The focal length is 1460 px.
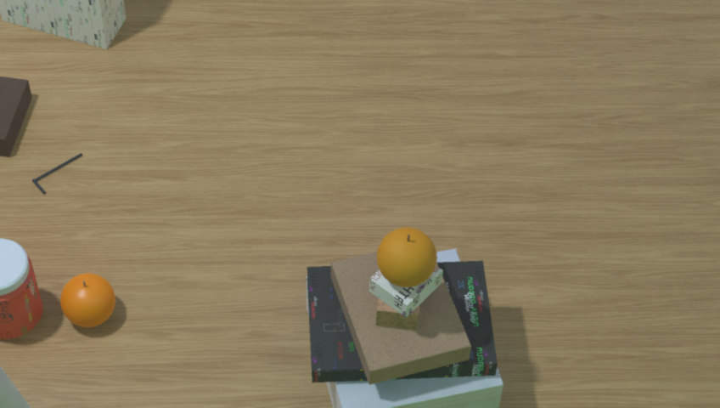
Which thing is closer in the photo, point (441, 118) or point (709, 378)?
point (709, 378)

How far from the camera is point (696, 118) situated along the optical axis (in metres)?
1.95

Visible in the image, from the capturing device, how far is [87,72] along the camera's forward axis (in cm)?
196.5

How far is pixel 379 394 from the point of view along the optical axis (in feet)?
5.23

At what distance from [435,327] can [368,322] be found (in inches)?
2.88

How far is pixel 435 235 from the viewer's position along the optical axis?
1.81m

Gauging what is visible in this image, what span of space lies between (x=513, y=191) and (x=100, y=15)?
1.951ft

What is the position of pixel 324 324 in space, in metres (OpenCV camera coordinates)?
(-0.039, 0.134, 1.621)

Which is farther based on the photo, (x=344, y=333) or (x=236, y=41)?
(x=236, y=41)

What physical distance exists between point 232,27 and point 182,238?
1.200ft

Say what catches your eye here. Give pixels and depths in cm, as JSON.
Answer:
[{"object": "hex key", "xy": [52, 171], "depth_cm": 185.6}]

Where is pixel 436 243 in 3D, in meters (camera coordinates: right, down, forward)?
(0.095, 0.049, 1.807)

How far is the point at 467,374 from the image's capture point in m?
1.61

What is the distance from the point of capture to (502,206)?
1.84 metres

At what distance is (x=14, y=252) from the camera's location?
165.4cm

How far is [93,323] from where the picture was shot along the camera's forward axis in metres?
1.69

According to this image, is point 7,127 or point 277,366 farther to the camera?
point 7,127

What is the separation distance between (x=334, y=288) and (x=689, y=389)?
42.9 cm
